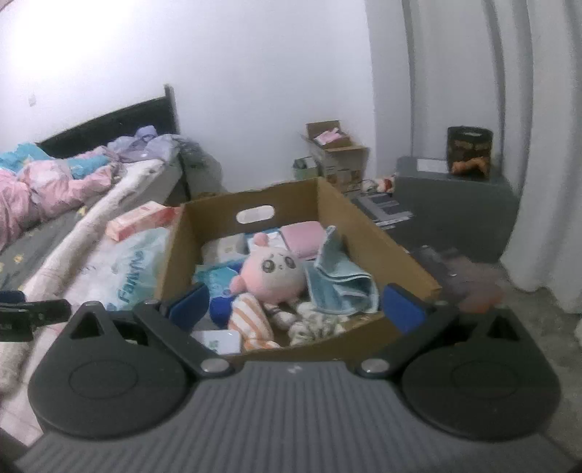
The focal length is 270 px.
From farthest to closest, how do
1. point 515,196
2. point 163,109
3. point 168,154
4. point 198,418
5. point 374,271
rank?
1. point 163,109
2. point 168,154
3. point 515,196
4. point 374,271
5. point 198,418

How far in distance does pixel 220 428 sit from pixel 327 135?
1946mm

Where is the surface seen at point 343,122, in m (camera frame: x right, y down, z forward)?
(0.358, -0.759, 1.916)

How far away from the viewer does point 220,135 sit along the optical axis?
75.98 inches

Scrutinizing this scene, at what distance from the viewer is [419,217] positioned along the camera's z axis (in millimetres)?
714

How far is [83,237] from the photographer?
569 millimetres

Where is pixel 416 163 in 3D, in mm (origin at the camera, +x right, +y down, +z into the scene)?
(574, -282, 1179)

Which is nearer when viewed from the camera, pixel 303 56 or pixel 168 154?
pixel 168 154

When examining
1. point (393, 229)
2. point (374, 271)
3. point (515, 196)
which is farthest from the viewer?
point (515, 196)

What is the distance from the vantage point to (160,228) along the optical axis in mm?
430

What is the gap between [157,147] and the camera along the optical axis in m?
1.518

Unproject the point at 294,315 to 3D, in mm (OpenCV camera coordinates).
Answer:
(-2, 126, 358)

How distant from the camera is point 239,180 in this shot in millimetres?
2097

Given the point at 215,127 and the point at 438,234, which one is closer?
the point at 438,234

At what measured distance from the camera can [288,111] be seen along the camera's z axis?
1.929 metres

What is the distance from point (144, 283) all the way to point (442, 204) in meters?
1.074

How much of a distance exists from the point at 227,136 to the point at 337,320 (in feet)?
6.169

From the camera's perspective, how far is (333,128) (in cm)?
200.1

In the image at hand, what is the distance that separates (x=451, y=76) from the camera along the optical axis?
3.473ft

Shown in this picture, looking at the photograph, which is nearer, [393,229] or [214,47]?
[393,229]

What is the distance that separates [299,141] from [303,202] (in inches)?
62.60

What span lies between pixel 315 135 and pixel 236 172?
0.668 meters

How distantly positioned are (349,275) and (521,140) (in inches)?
39.21
